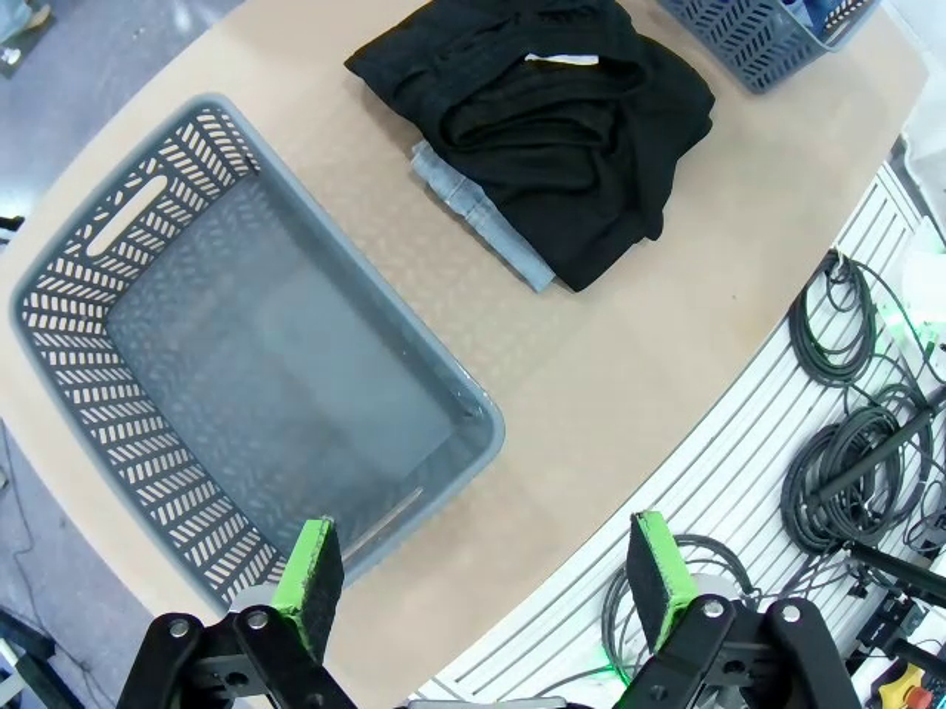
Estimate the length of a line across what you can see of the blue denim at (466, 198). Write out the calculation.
True span ~ 15.5 cm
Opposite edges: (414, 146), (549, 281)
Span in pixels = sqrt((549 - 414)**2 + (281 - 146)**2) = 191 px
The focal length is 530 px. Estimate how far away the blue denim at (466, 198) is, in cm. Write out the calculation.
Depth = focal length * true span / span in pixels = 530 * 15.5 / 191 = 43.0 cm
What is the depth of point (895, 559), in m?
0.48
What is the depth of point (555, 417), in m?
0.43
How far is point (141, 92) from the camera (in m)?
0.41
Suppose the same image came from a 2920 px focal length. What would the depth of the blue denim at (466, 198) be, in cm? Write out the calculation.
Depth = focal length * true span / span in pixels = 2920 * 15.5 / 191 = 237.0 cm
